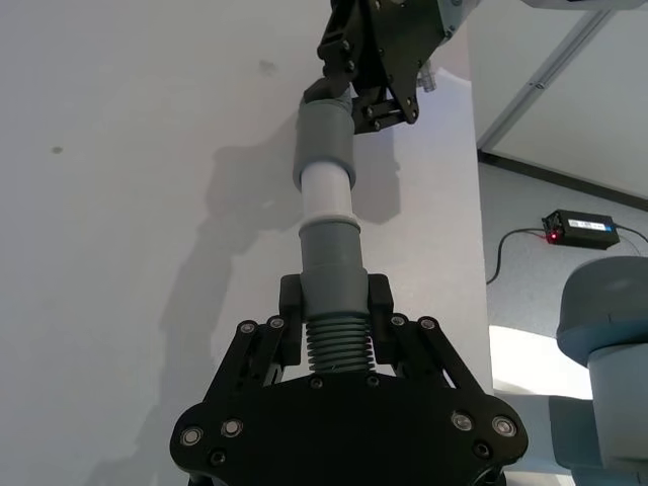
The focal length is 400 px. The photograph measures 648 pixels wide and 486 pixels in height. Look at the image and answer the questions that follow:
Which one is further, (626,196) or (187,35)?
(626,196)

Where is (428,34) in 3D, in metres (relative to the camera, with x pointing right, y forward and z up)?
(0.074, 0.278, 0.147)

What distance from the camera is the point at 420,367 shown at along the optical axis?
141mm

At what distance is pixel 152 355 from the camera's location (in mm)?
239

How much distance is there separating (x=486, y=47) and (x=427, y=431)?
1.63 metres

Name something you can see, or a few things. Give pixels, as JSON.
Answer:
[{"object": "grey floor", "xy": [567, 274]}]

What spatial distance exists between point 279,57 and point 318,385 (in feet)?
1.29

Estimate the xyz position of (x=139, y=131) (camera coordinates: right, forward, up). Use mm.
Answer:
(-148, 319, 91)

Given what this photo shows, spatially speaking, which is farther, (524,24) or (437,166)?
(524,24)

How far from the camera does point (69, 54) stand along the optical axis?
0.34m

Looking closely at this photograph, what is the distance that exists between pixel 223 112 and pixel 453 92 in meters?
0.28

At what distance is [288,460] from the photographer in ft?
0.34

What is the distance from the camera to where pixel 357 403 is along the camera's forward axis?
0.12 metres

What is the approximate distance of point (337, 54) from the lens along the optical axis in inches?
8.84

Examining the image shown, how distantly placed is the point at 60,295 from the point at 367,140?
28.4cm

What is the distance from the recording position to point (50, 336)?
224 mm

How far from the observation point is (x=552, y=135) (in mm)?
1666

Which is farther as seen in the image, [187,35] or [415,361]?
[187,35]
